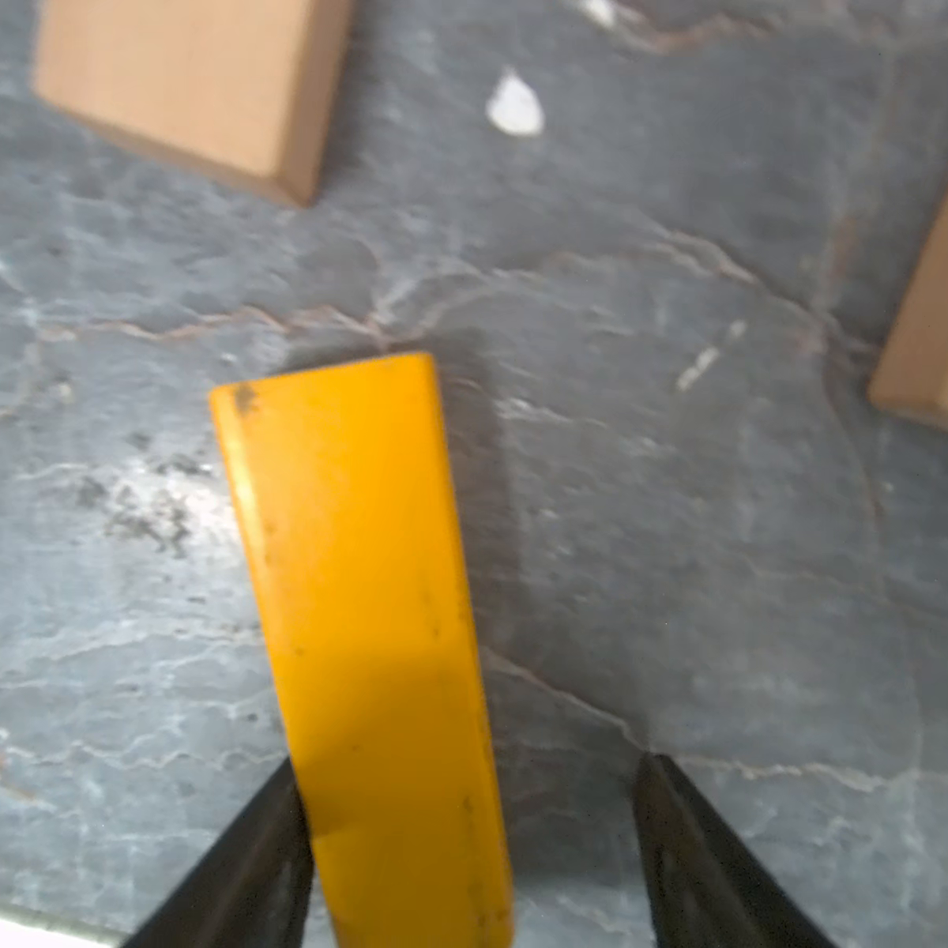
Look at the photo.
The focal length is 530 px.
the yellow block located at column 409, row 804 left or right of hand - Left.
